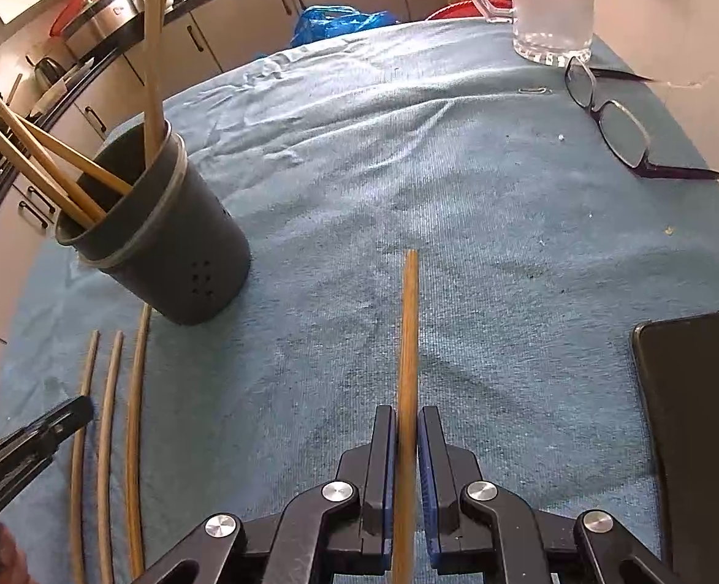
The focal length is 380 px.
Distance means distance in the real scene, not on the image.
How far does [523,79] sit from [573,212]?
0.515ft

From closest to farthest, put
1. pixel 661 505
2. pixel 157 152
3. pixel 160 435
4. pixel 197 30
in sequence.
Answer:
pixel 661 505
pixel 157 152
pixel 160 435
pixel 197 30

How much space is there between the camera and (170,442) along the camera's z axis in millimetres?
184

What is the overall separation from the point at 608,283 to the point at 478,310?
7.1 cm

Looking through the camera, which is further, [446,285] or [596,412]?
[446,285]

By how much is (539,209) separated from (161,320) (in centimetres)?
24.8

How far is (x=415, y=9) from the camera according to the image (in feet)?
3.357

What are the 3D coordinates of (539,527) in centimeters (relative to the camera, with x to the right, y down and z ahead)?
(3.7, 5.0, 6.2)

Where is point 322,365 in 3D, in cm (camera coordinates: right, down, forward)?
(-1.9, 3.6, 18.3)

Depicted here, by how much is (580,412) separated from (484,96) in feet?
0.788

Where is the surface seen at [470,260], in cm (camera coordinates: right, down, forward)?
(5.7, -1.7, 18.9)

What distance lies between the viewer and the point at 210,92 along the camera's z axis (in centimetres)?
41.1

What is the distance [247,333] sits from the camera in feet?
0.672

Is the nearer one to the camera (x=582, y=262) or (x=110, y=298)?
(x=582, y=262)

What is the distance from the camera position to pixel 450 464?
0.088 meters

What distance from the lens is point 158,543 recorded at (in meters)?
0.154

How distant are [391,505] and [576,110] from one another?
0.292 meters

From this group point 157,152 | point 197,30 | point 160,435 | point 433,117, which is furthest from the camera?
point 197,30

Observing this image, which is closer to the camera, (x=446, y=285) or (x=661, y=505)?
(x=661, y=505)

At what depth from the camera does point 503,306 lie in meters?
0.172

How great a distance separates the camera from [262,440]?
0.171 metres

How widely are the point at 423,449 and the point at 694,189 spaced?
24.7cm

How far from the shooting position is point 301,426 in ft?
0.556
